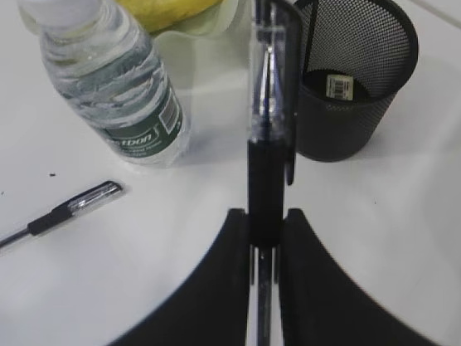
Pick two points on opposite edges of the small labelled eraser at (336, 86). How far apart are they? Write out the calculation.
Actual size ≈ 2.2 cm
Edges: (326, 86), (353, 88)
Size in the image = sqrt((353 - 326)^2 + (88 - 86)^2) = 27 px
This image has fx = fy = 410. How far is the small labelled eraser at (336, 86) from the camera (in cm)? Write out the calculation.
Depth = focal length * actual size / size in the image = 410 * 2.2 / 27 = 33.4 cm
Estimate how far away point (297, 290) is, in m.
0.08
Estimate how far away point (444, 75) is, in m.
0.35
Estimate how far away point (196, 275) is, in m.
0.08
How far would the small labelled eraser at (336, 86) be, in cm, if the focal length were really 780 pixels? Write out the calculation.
Depth = focal length * actual size / size in the image = 780 * 2.2 / 27 = 63.6 cm
